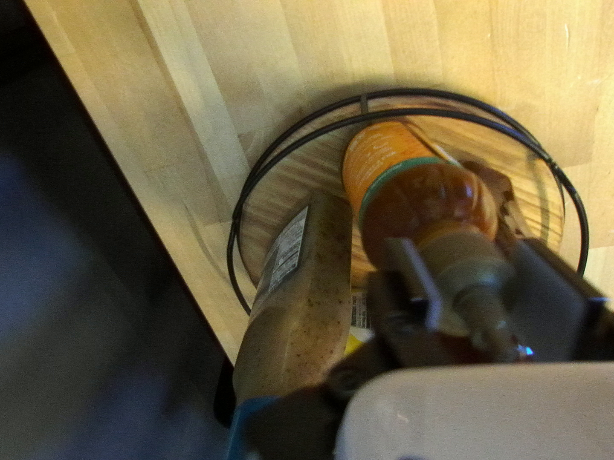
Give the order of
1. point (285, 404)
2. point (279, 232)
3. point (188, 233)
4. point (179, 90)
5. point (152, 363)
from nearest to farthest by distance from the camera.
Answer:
point (285, 404), point (179, 90), point (279, 232), point (188, 233), point (152, 363)

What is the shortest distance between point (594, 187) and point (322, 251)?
0.202 m

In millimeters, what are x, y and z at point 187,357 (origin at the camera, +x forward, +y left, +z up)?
(633, 172, -184)

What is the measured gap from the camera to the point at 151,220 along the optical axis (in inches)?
14.59

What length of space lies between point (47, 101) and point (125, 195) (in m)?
0.143

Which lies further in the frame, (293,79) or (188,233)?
(188,233)

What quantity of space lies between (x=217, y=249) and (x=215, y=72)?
150 mm

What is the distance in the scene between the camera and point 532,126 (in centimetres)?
29.8

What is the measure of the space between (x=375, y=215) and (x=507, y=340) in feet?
0.232

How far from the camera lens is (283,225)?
12.96 inches

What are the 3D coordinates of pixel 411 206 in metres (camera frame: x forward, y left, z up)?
(0.172, -0.039, 0.009)

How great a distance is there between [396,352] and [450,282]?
4.7cm

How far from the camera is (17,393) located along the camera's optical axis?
0.387m

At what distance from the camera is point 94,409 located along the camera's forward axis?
46.2cm

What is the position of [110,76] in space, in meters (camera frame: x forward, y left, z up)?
(0.301, 0.134, 0.105)

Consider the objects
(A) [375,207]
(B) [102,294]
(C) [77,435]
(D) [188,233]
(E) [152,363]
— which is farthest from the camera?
(E) [152,363]

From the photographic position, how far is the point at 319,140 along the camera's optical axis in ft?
0.947

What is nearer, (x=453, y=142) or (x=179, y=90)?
(x=453, y=142)

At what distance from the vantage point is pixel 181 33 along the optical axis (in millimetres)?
281

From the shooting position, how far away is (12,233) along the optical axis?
41.2 cm

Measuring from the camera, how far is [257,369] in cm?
21.1

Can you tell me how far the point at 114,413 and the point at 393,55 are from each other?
460 mm

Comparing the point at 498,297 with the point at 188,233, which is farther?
the point at 188,233
